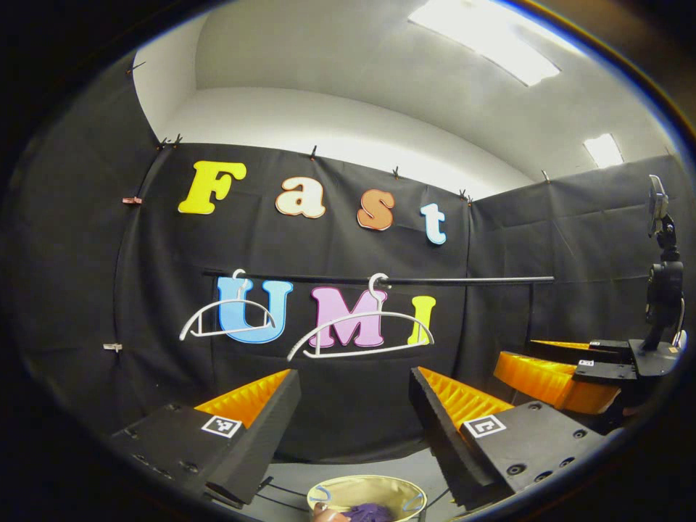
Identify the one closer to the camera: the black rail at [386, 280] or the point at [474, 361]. The black rail at [386, 280]
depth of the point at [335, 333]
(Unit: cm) 98.5 cm
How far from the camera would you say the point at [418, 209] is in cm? 124.1 cm
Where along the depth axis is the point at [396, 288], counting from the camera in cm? 107.4 cm
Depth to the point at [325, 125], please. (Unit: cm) 163.3 cm
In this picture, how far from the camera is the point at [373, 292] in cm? 46.9 cm
